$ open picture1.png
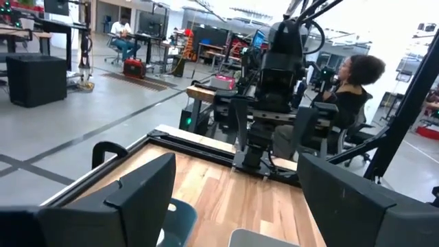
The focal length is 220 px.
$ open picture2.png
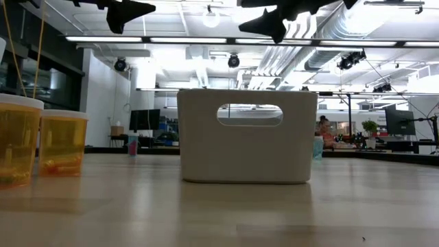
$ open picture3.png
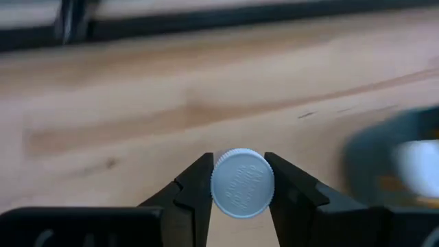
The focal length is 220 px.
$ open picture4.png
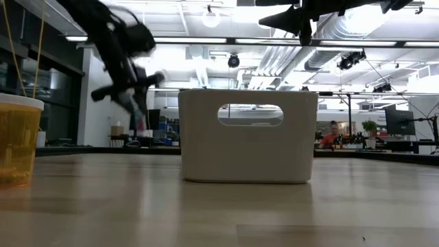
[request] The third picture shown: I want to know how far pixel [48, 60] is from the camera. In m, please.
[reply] 0.19m
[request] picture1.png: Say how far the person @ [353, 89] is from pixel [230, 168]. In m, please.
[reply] 1.56m
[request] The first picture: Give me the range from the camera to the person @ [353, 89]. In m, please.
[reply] 1.81m
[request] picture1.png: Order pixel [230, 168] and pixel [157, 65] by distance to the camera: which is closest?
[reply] pixel [230, 168]
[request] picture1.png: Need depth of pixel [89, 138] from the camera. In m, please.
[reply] 2.43m
